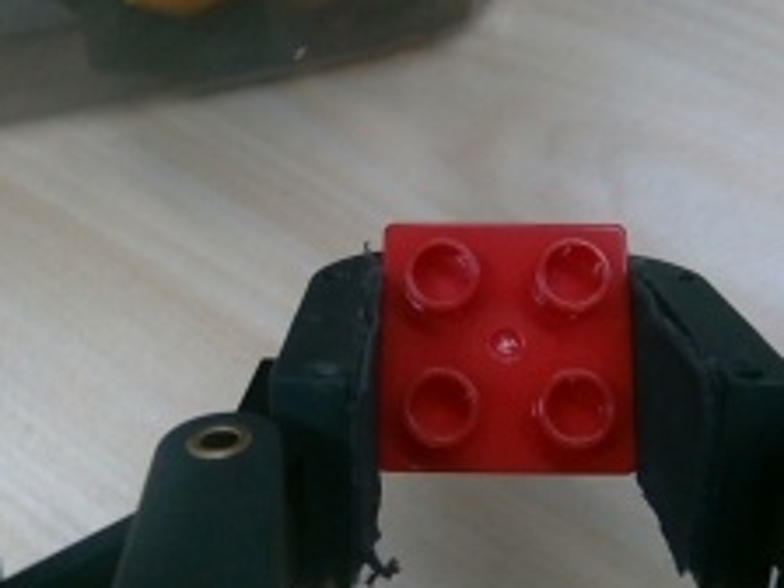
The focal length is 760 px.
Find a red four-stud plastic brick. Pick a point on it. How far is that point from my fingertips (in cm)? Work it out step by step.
Where the fingertips would meet: at (496, 309), depth ≈ 11.2 cm
Red four-stud plastic brick: at (505, 330), depth ≈ 9.5 cm
Ahead = object depth - fingertip depth = 9.5 - 11.2 = -1.7 cm
Right of the fingertips ≈ 0.0 cm
Down from the fingertips ≈ 0.2 cm
Distance = sqrt(ahead^2 + right^2 + down^2) = sqrt((-1.7)^2 + 0.0^2 + 0.2^2) = 1.7 cm
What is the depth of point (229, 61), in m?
0.175
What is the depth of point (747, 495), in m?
0.074
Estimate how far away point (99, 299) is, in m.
0.161
